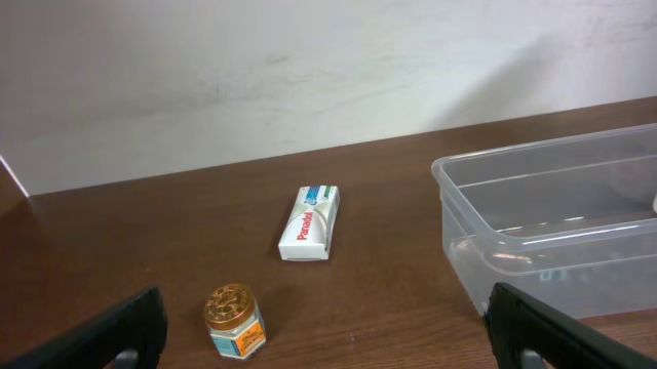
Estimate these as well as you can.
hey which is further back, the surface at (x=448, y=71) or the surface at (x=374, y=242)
The surface at (x=448, y=71).
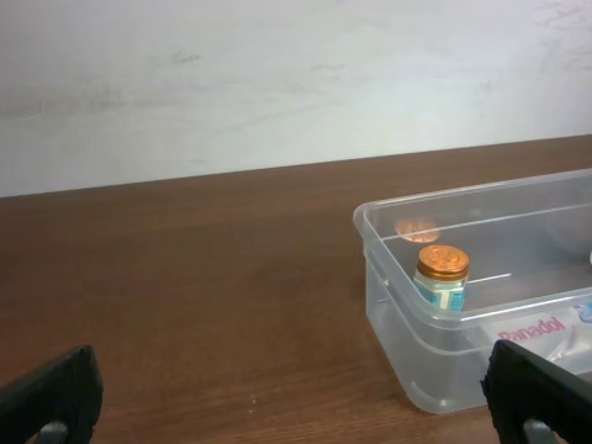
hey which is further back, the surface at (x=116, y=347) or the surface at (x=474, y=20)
The surface at (x=474, y=20).
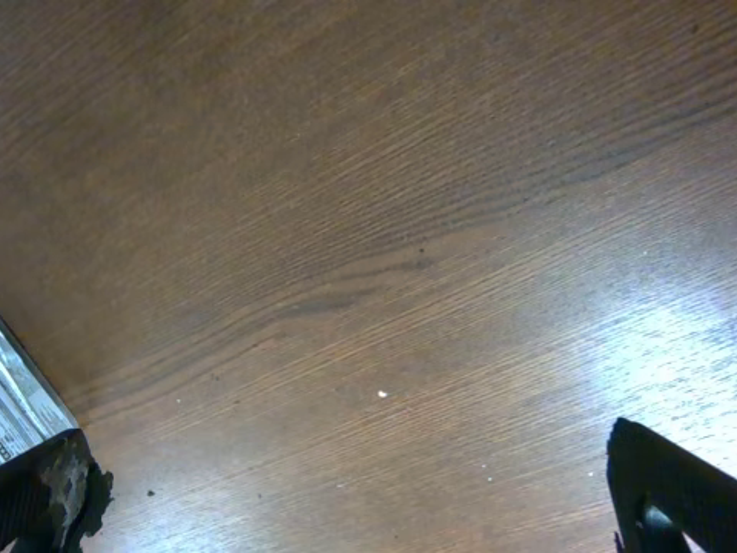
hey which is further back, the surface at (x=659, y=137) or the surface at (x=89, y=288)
The surface at (x=89, y=288).
